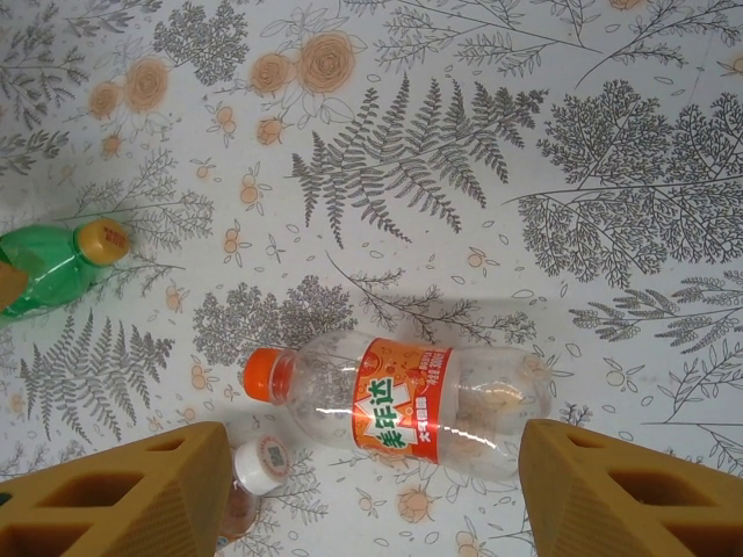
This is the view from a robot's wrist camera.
Along the tool axis, the white cap sits beyond the tool tip by 111 mm.
The lateral move that lines the hand up with the orange label near (401, 376) is 13 mm to the right.
To center the white cap on the tool axis, the gripper moves 62 mm to the left and 131 mm down.
The lateral correction needed for the green bottle is to the left.
The orange label near (401, 376) lies at roughly 213 mm from the camera.
